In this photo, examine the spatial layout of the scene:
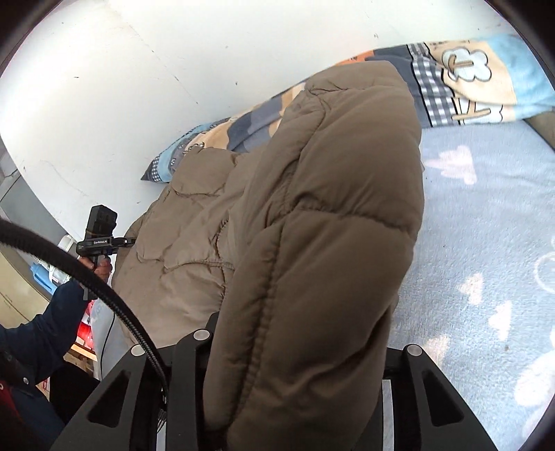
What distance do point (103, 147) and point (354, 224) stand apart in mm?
1197

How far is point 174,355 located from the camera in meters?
0.063

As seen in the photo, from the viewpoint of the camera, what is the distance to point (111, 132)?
2.466ft

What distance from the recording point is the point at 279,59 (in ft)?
2.240

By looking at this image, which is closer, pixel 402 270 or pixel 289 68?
pixel 402 270

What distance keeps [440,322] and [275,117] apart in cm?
53.8

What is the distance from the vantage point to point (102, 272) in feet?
1.165

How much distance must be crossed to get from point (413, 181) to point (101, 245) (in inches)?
18.75

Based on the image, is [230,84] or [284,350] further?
[230,84]

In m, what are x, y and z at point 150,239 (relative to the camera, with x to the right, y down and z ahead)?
(-0.182, 0.002, 0.275)

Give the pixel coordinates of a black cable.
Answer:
(104, 295)

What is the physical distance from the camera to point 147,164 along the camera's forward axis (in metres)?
0.945

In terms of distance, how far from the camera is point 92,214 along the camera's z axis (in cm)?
33.8

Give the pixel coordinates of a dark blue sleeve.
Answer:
[38,333]

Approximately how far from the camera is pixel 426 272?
163 millimetres

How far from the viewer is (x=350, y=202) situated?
7.3 centimetres

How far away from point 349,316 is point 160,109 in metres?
1.359

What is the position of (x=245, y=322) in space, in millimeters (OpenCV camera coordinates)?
(-10, 29, 68)

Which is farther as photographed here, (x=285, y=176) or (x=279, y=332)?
(x=285, y=176)
